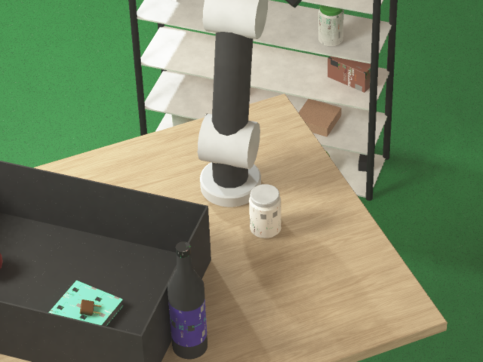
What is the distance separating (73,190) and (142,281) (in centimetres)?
26.0

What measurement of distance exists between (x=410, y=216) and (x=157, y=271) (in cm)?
140.5

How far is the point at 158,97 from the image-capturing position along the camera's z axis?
4.96 meters

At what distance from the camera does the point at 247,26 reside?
11.439 feet

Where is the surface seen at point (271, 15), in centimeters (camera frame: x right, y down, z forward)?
(8.7, -48.5, 468.4)

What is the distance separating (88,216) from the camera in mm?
3645

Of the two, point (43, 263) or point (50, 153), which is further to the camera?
point (50, 153)

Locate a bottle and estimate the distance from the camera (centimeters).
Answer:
[187,307], 328.8 centimeters

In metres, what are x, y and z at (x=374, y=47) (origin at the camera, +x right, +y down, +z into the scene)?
(0.371, -0.373, 4.456)

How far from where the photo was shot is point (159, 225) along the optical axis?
3.59 meters

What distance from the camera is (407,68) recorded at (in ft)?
17.46

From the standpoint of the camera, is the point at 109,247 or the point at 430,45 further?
the point at 430,45

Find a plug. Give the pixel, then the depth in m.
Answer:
(88, 308), 3.457 m

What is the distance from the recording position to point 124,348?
326.7 centimetres

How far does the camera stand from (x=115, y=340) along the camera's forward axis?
325.8cm

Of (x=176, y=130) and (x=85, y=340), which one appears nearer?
(x=85, y=340)

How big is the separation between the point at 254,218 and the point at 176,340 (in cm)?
39.2

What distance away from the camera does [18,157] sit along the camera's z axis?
5042 mm

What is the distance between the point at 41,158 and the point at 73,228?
1.38 meters
